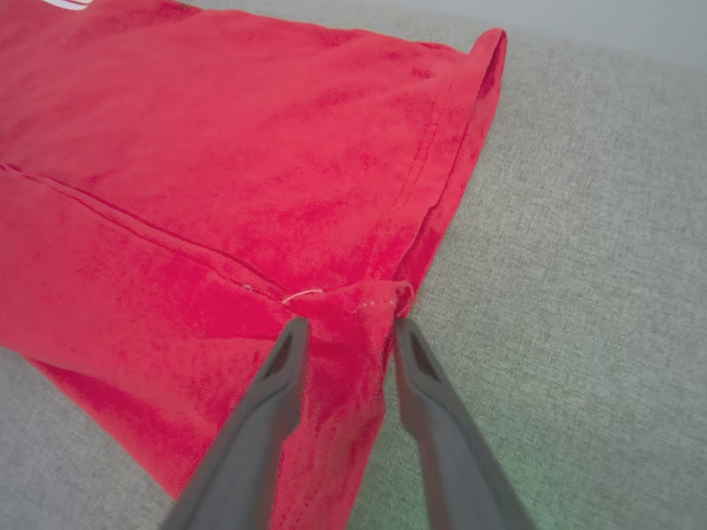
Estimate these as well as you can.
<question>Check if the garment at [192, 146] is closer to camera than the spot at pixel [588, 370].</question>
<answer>No.</answer>
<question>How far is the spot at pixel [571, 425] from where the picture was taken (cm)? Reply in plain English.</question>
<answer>The camera sees the spot at pixel [571, 425] at a depth of 12.2 centimeters.</answer>
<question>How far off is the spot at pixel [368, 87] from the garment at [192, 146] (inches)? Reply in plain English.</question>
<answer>distance from the garment at [192, 146] to the spot at pixel [368, 87] is roughly 3.6 inches</answer>
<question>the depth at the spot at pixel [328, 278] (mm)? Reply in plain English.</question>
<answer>The depth of the spot at pixel [328, 278] is 135 millimeters.</answer>
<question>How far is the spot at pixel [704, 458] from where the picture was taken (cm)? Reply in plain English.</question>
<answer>From the lens, the spot at pixel [704, 458] is about 11.5 centimeters away.</answer>
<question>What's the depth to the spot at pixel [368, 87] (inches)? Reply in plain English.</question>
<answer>The estimated depth of the spot at pixel [368, 87] from the camera is 7.3 inches.</answer>
